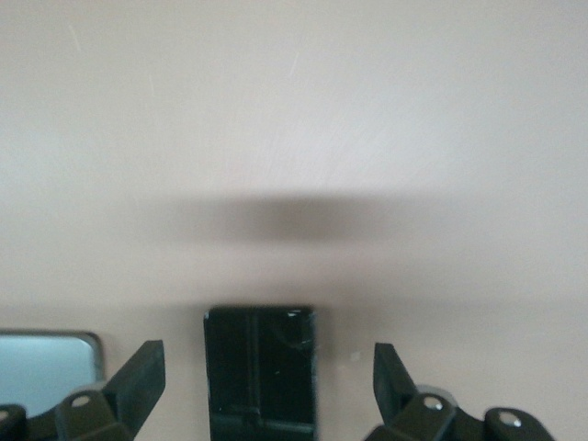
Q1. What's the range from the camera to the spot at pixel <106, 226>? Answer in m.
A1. 0.230 meters

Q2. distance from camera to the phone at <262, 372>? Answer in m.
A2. 0.222 meters

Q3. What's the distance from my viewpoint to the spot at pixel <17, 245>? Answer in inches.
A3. 9.3 inches

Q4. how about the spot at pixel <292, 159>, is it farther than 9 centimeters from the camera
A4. yep

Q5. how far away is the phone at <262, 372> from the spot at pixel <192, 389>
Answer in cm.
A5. 5.7 centimeters

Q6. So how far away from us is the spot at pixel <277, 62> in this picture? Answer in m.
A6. 0.212 meters

